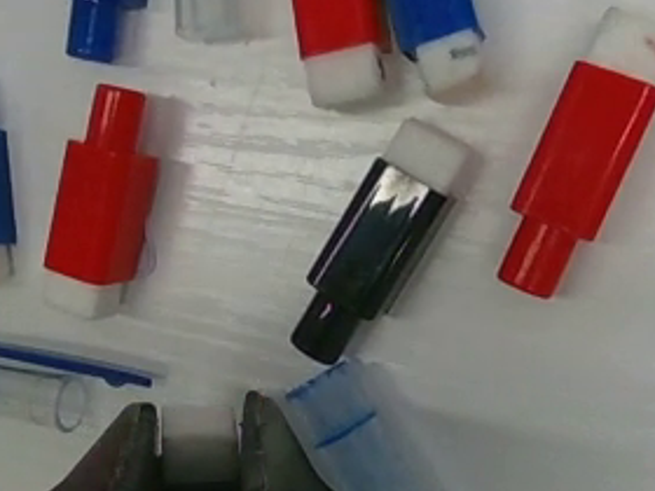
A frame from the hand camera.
Can you tell how far the surface at x=115, y=473 is from the camera?
~106 millimeters
What's the straight distance from the surface at x=548, y=258 over to the surface at x=94, y=466?
~72 millimeters
How far off is the surface at x=225, y=216 from whoever took this picture?
~161 millimeters
How far off is the surface at x=94, y=466 from whoever took this picture?
~107 millimeters
distance from camera to the surface at x=548, y=258?
~139 millimeters
